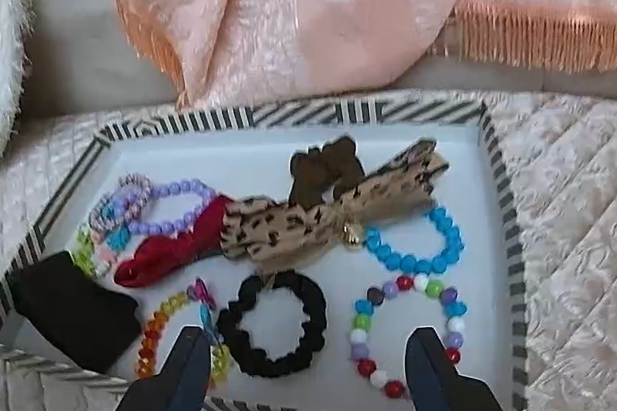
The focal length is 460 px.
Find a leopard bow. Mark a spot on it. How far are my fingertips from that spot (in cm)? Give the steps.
Where the fingertips would meet: at (304, 349), depth ≈ 12.9 cm
Leopard bow: at (266, 230), depth ≈ 26.1 cm
Forward = object depth − fingertip depth = 26.1 − 12.9 = 13.2 cm
Right of the fingertips ≈ -2.1 cm
Down from the fingertips ≈ -3.2 cm
Total distance = √(forward² + right² + down²) = √(13.2² + (-2.1)² + (-3.2)²) = 13.7 cm
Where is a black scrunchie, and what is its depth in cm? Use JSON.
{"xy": [253, 361], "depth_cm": 23.4}
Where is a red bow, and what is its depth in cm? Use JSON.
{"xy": [159, 254], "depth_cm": 28.0}
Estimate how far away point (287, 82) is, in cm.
39.6
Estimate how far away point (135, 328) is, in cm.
25.6
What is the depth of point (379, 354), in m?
0.23
